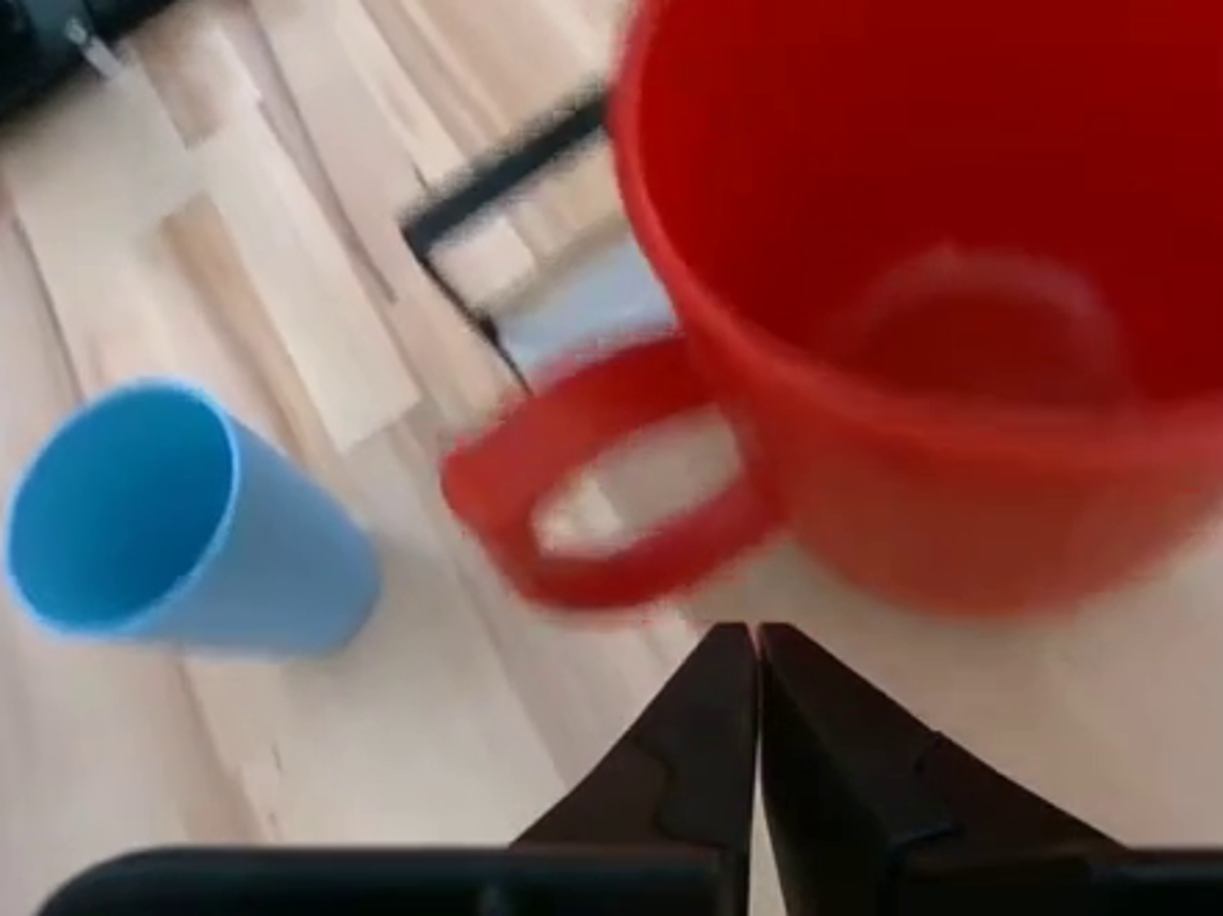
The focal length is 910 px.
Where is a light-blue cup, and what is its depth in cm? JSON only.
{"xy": [178, 543], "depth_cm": 32.1}
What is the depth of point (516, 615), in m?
0.335
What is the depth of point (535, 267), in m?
0.193
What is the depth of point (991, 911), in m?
0.048
